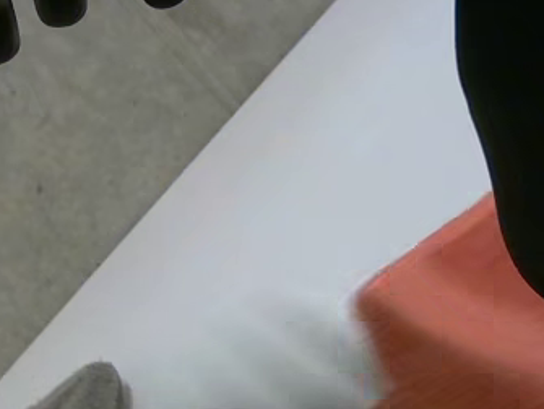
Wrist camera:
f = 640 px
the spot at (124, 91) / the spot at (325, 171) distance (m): 0.29
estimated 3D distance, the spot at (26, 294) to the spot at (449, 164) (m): 0.45
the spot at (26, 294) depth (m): 0.62
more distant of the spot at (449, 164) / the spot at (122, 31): spot at (122, 31)
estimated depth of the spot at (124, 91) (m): 0.64
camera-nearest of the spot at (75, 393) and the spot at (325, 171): spot at (75, 393)
